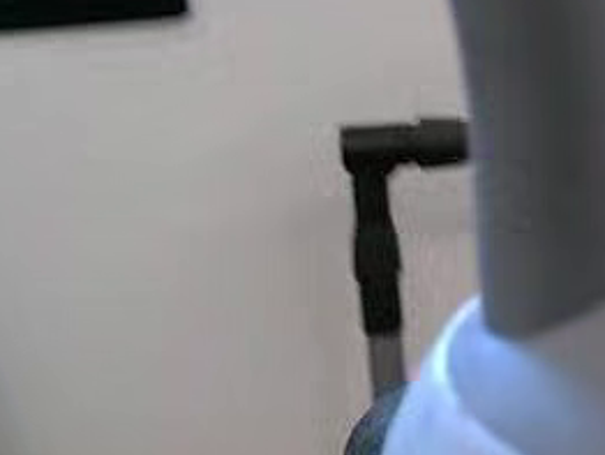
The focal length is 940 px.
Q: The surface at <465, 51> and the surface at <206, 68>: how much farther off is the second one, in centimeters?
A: 47.6 centimetres.
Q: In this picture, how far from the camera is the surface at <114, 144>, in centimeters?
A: 53.7 centimetres.
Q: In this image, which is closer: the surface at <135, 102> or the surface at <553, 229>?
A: The surface at <553, 229>.
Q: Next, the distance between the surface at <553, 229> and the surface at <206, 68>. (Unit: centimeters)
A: 48.7 centimetres.
